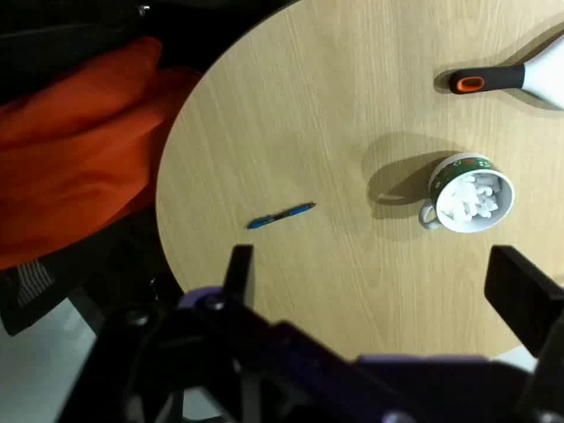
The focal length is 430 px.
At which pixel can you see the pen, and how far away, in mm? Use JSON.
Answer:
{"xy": [281, 216], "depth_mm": 811}

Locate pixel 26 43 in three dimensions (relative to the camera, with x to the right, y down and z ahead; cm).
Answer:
(-32.3, -21.2, 55.2)

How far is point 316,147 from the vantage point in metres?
0.73

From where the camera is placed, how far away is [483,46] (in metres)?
0.62

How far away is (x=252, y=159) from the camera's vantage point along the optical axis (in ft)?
2.44

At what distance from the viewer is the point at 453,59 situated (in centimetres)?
63.6

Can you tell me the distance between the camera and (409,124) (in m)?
0.70

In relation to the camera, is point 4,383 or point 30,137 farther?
point 4,383

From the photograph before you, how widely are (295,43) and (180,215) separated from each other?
0.38 metres

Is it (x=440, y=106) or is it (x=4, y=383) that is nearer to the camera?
(x=440, y=106)

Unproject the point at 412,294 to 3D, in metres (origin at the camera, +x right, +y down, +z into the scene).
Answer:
(0.283, 0.181, 0.934)

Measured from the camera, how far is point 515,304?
0.454ft

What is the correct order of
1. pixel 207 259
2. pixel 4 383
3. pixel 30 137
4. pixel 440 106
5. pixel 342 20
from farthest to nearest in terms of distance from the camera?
pixel 4 383 → pixel 207 259 → pixel 440 106 → pixel 342 20 → pixel 30 137

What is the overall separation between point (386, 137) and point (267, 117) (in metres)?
0.20

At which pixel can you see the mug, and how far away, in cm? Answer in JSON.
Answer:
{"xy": [447, 174], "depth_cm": 68.6}

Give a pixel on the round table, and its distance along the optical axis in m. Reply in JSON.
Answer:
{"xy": [319, 111], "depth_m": 0.690}

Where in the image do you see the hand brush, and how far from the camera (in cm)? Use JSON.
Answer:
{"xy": [561, 69], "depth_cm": 61.0}

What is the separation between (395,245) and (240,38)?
0.48 meters

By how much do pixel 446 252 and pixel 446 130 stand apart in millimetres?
273

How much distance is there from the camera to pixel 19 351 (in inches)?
60.73

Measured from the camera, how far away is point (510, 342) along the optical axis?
3.357 ft
